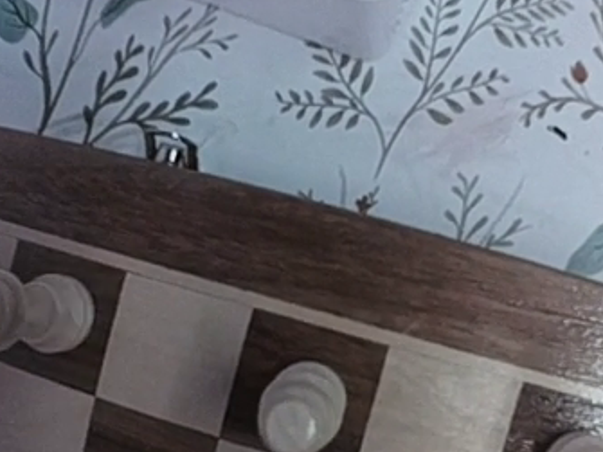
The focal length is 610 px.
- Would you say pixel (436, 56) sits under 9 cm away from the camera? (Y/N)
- N
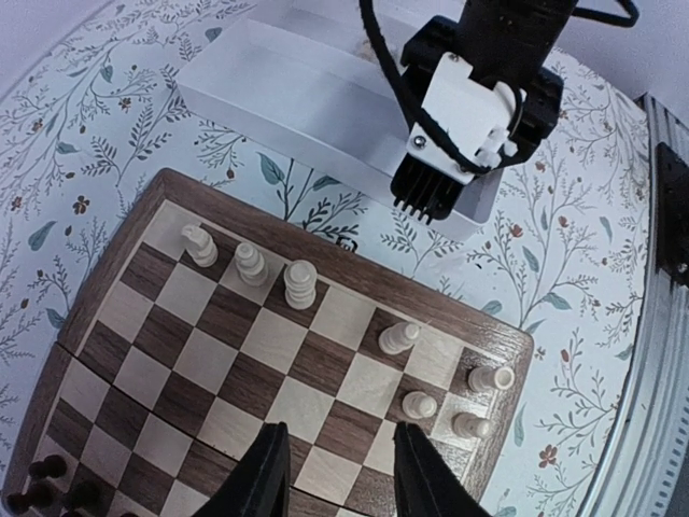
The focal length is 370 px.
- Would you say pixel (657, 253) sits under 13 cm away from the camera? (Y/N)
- N
